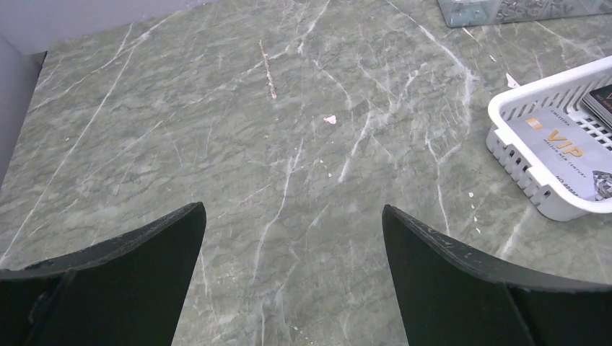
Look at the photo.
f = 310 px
**how far is the basket located at column 559, row 90 in front of gripper along the direction its pointing
I need it in cm.**
12.8 centimeters

**Should you shift left or right to be lined up with the basket located at column 559, row 90?**
right

